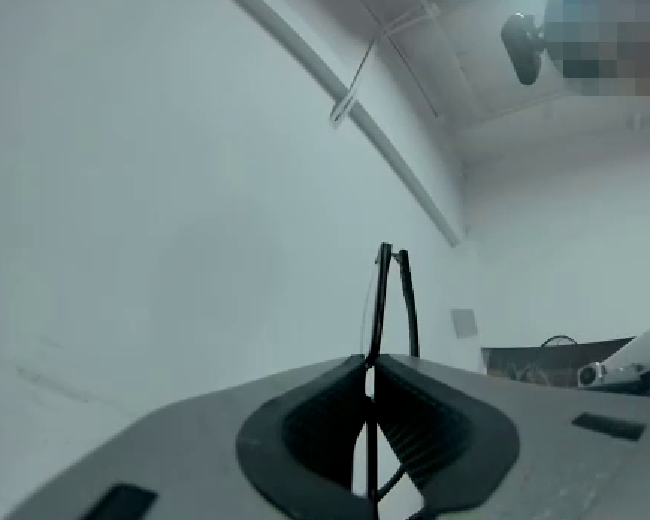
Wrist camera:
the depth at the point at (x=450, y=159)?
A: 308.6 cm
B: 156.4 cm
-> B
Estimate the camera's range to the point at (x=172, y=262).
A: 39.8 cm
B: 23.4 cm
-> A
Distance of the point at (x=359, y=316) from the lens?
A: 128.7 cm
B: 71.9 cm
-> B
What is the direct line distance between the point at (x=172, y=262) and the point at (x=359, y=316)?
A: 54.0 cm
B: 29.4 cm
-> A
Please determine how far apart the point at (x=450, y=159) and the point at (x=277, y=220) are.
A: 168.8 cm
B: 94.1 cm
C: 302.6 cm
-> A
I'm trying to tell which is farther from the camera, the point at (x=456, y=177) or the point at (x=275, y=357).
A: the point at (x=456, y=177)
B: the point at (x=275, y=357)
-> A
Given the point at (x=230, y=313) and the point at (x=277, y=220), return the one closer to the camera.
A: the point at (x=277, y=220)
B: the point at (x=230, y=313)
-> B
